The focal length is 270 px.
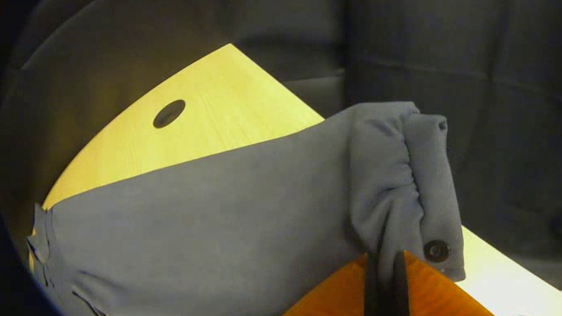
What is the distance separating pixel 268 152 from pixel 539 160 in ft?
1.433

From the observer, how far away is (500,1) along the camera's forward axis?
0.614 ft

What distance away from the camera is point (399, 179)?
13.9 centimetres

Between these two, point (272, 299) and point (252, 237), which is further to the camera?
point (252, 237)

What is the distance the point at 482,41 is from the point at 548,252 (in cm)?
50.9

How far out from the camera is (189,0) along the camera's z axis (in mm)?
331

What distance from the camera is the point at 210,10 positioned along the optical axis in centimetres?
36.6

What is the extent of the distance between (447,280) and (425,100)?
14.16 inches

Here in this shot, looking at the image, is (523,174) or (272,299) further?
(523,174)

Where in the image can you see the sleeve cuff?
(399, 182)

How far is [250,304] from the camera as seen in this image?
0.464 ft

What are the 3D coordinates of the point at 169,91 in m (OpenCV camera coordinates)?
(-0.187, -0.112, 0.383)

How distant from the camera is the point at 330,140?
0.187 m

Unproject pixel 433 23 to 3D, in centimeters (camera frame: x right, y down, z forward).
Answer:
(19.3, -21.6, 27.1)

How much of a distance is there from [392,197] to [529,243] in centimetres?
51.0

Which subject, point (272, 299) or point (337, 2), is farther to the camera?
point (337, 2)

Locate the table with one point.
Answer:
(215, 92)

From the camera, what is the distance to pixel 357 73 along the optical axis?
0.427m

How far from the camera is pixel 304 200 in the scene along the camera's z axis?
174mm
